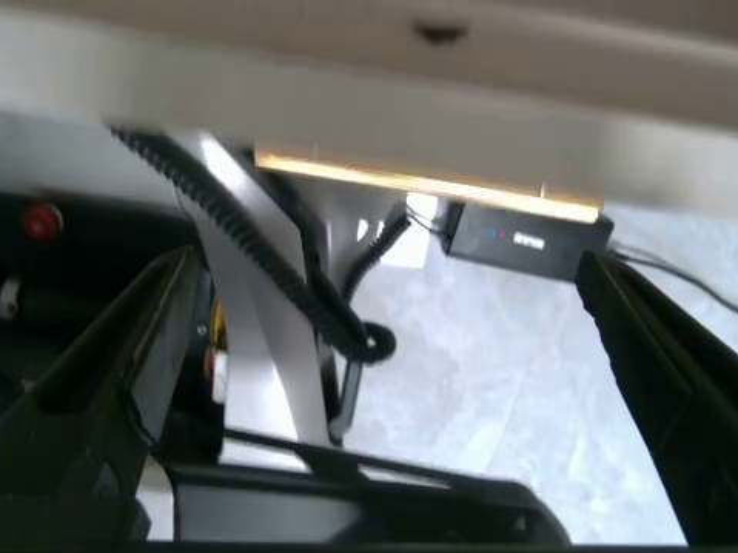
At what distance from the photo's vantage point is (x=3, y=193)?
0.446 meters

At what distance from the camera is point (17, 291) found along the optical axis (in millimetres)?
455

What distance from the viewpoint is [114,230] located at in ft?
1.492

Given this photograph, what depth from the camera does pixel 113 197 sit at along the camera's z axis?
44.8 centimetres

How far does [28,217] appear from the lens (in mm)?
446

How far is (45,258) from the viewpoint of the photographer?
45.7 centimetres

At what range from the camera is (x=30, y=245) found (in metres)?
0.454
